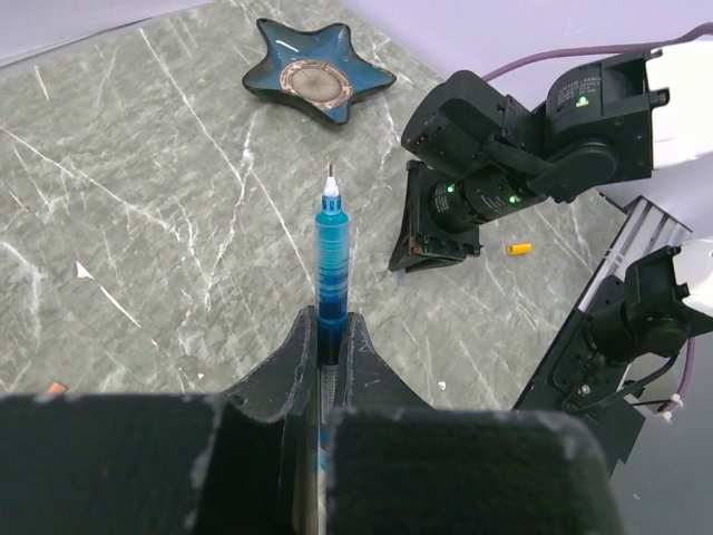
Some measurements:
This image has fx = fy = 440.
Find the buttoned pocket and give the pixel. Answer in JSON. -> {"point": null}
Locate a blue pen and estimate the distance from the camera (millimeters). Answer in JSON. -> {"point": [331, 262], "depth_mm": 120}
